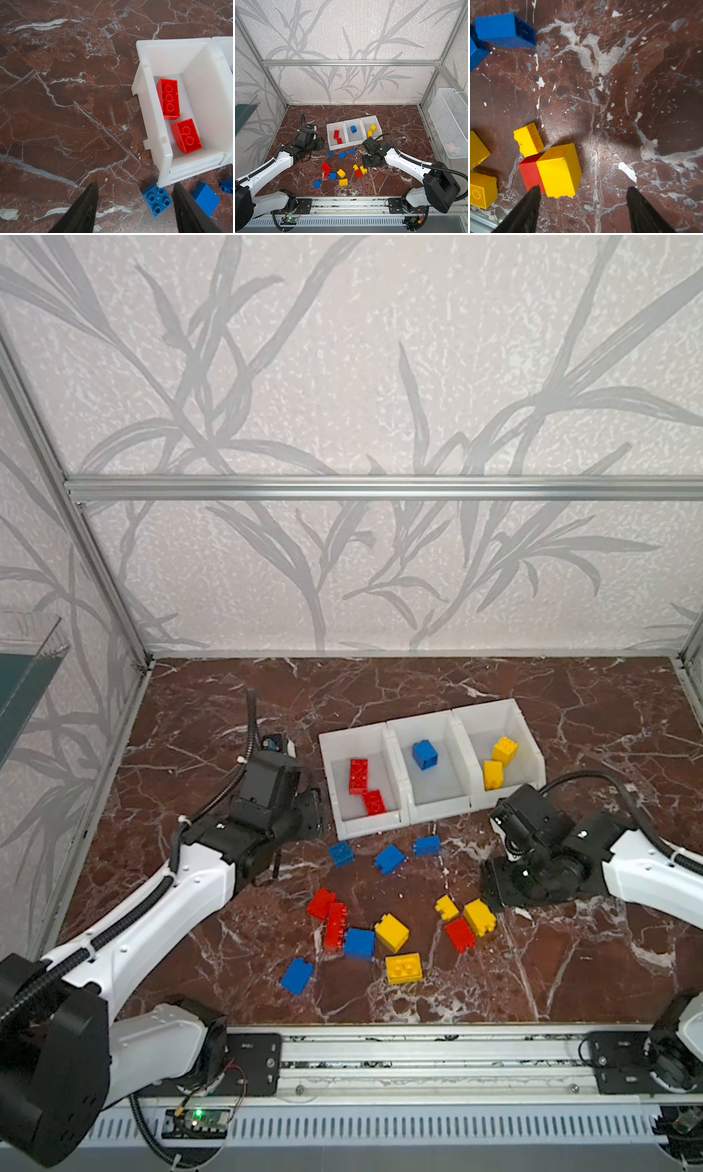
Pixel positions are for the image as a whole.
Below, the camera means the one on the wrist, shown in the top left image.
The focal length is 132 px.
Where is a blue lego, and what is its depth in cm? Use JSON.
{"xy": [157, 198], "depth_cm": 18.5}
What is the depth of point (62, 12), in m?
0.253
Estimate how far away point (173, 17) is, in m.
0.310
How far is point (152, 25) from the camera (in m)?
0.289
